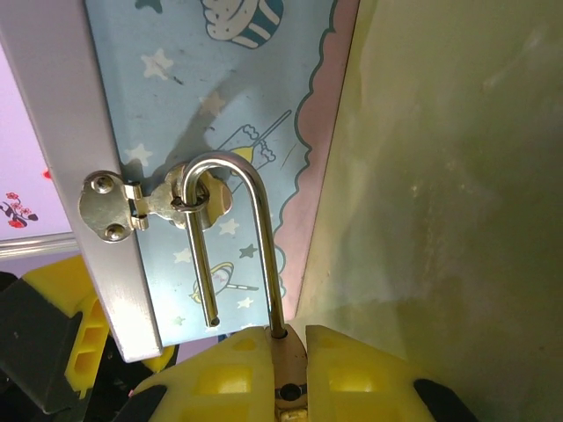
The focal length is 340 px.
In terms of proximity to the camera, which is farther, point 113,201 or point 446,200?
point 113,201

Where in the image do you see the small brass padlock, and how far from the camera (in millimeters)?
[286,360], 83 millimeters

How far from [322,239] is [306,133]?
3.7 centimetres

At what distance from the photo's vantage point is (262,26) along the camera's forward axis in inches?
3.16

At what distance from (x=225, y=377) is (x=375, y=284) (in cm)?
4.2

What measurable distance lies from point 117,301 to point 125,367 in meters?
0.09

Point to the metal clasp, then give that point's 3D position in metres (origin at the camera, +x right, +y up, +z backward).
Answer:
(119, 207), at (-0.044, 0.001, -0.092)

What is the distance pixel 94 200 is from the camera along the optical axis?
90mm

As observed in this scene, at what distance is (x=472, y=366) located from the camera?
2.37 inches

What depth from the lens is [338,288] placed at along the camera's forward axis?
11.0cm

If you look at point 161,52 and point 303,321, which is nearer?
point 161,52

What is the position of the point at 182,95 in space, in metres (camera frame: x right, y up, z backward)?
(-0.025, 0.028, -0.083)

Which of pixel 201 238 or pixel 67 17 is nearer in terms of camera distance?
pixel 67 17

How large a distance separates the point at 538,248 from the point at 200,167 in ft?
0.22

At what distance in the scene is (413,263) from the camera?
0.07 m

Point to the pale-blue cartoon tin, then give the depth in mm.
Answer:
[255, 79], 87 mm

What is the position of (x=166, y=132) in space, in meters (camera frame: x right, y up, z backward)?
(-0.030, 0.020, -0.086)

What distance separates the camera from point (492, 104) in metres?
0.05

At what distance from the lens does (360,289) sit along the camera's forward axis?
0.10 meters

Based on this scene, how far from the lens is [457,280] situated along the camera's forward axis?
0.06 metres
